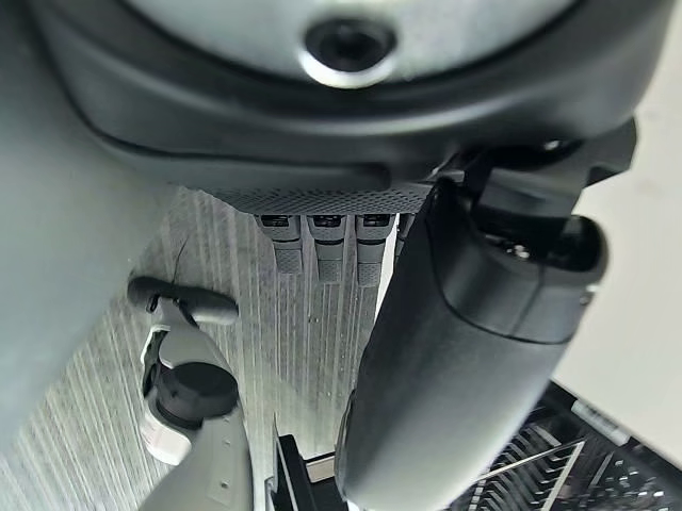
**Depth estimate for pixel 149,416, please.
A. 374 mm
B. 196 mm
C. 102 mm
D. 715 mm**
A.

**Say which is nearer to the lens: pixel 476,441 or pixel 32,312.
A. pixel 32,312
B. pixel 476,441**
B.

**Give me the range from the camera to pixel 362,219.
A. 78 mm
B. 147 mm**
B.

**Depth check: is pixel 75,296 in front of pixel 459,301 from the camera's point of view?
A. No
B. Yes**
A.

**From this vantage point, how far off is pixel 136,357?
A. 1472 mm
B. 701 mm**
B.

